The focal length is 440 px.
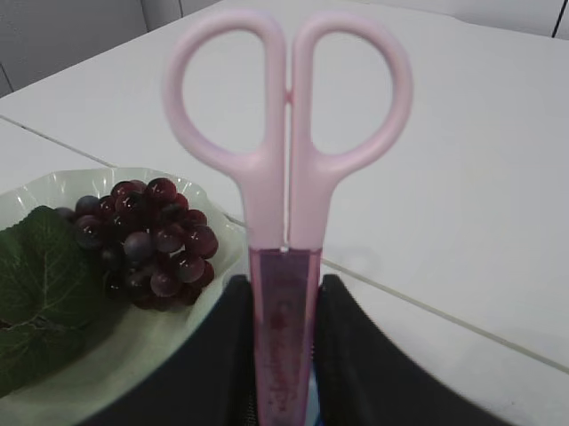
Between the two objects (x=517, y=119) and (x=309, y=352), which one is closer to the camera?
(x=309, y=352)

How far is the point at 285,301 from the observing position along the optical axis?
0.376ft

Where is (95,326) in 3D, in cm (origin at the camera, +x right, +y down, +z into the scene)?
(-12.6, 8.6, 29.1)

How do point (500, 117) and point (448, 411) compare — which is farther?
point (500, 117)

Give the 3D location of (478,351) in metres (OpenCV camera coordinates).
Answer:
(0.119, 0.096, 0.273)

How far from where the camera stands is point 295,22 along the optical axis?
721mm

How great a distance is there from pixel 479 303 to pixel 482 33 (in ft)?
1.659

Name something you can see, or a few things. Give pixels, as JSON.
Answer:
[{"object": "pink scissors", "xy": [287, 178]}]

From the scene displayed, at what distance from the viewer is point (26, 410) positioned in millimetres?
247

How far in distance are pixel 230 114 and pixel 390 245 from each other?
0.257 meters

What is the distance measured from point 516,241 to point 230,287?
300mm

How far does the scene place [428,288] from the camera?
30.9cm

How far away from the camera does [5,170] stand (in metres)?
0.442

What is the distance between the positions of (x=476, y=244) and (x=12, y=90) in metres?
0.958

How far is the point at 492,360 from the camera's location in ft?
0.878

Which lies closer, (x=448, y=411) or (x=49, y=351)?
(x=448, y=411)

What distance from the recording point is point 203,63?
0.617 metres

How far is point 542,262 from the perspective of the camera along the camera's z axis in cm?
32.2
